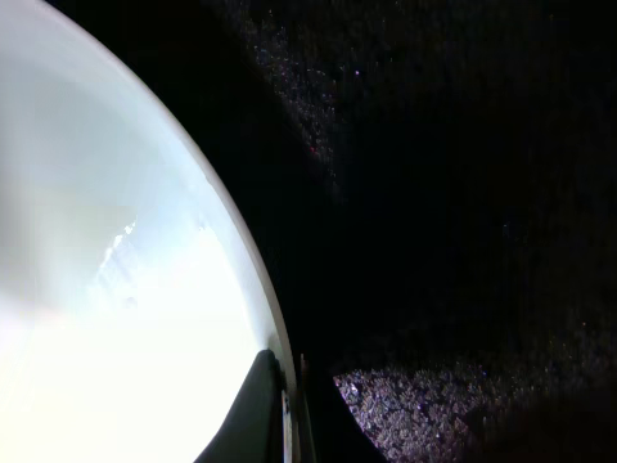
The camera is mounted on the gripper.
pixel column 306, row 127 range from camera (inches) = 3.5
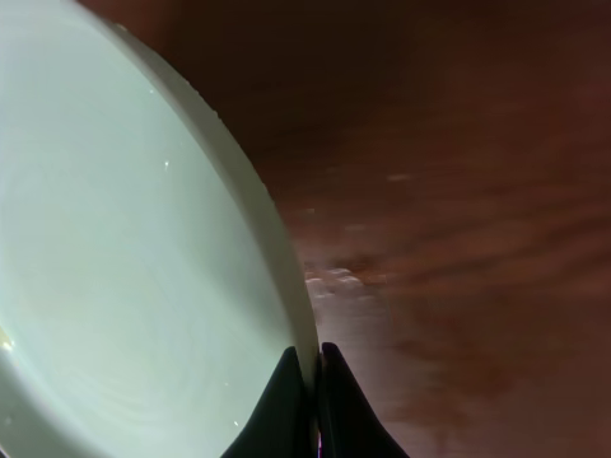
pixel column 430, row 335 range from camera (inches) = 10.6
